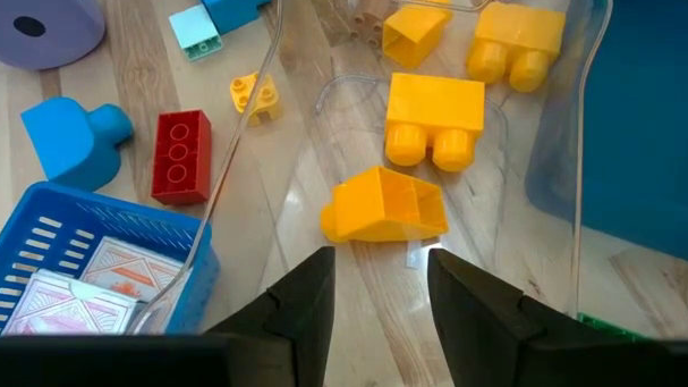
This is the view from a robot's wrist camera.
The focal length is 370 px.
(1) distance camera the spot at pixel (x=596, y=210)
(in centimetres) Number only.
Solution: 22.3
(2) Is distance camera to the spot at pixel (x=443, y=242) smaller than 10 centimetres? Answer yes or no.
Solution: No
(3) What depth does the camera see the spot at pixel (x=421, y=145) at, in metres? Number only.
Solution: 0.241
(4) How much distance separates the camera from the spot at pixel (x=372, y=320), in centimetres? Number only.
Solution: 23.0
